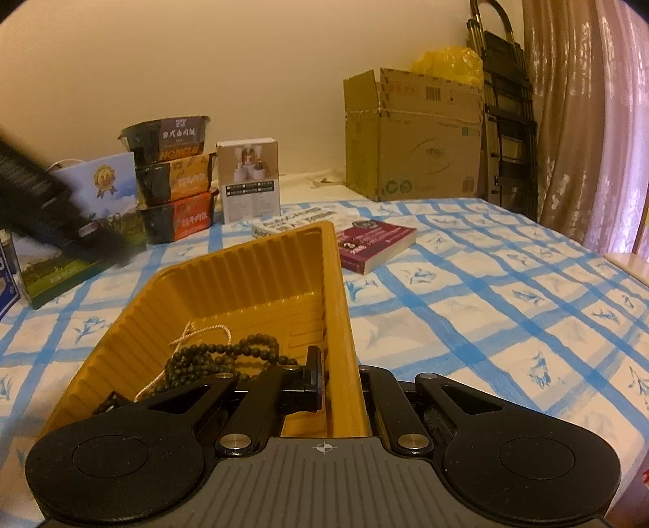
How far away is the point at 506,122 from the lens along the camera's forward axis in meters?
1.245

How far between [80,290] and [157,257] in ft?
0.524

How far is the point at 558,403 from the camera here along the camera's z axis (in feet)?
0.651

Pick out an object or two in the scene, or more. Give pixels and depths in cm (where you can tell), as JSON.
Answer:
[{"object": "pale cord", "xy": [199, 331]}, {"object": "tray", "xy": [243, 276], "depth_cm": 29.1}, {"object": "cardboard box", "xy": [414, 150], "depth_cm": 80.7}, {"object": "necklace", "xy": [227, 358]}]

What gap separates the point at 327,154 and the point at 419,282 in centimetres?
100.3

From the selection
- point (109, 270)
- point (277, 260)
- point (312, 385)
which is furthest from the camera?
point (109, 270)

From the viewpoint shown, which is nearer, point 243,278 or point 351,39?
point 243,278

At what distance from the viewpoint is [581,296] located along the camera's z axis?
0.368 metres

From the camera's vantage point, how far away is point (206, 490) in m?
0.041

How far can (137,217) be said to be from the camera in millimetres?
503

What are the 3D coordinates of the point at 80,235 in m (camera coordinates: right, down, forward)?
(-0.417, -0.078, 0.391)

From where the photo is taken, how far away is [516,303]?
357 mm

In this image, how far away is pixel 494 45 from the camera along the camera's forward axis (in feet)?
3.548

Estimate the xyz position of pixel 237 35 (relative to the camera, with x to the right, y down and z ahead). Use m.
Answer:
(-0.356, -0.996, 0.897)

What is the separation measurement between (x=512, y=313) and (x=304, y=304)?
0.267 meters

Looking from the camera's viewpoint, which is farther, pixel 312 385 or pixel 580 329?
pixel 580 329

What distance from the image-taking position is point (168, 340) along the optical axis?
247mm

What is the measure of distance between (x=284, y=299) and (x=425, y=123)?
757 millimetres
